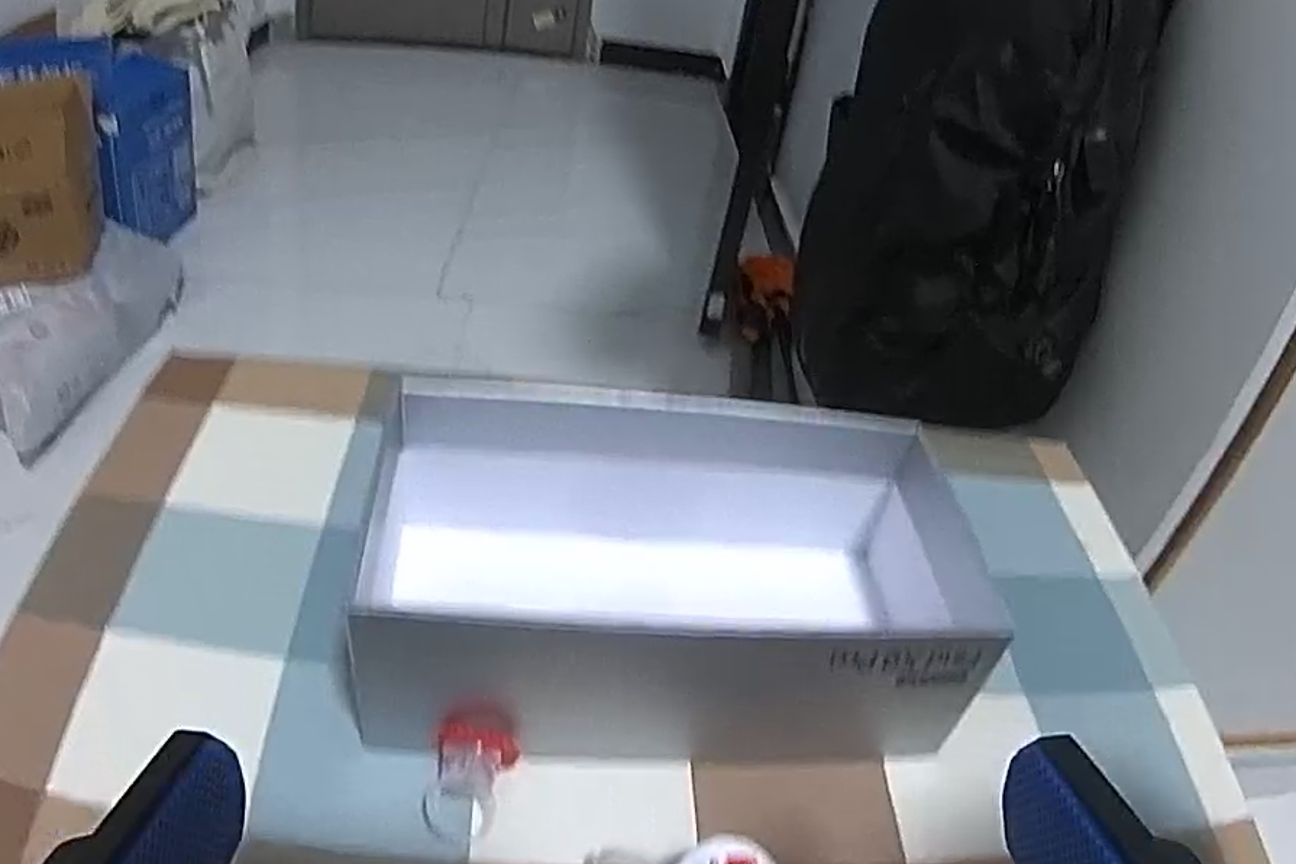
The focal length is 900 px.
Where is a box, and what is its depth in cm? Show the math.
Location: (624, 570)
Edge pixels: (670, 758), (692, 399)
Apparent size = √((692 - 670)² + (758 - 399)²) = 360 px
True size ≈ 11.5 cm
Depth = focal length · true size / apparent size = 900 · 11.5 / 360 = 28.8 cm
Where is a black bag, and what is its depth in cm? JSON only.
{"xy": [963, 212], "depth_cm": 49.3}
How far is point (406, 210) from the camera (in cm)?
144.1
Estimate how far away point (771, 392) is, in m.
1.125
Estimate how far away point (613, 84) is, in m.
2.156
